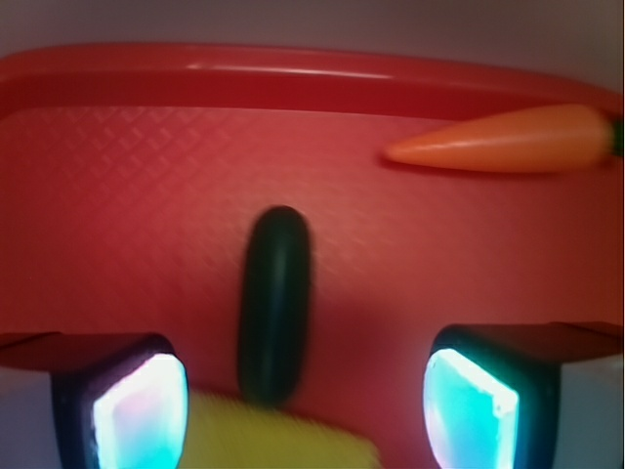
Prompt: Let me know the depth of the surface at (437, 174).
Response: ~147 millimeters

Prompt: How far is the surface at (438, 221) from where the picture was taken?
Response: ~147 millimeters

Prompt: What's the range from the camera to the surface at (383, 247)?
Response: ~145 millimeters

Prompt: Distance of the surface at (25, 185) from the lens?
Response: ~135 millimeters

Prompt: What distance separates the surface at (109, 104) from the camera?
Response: ~138 millimeters

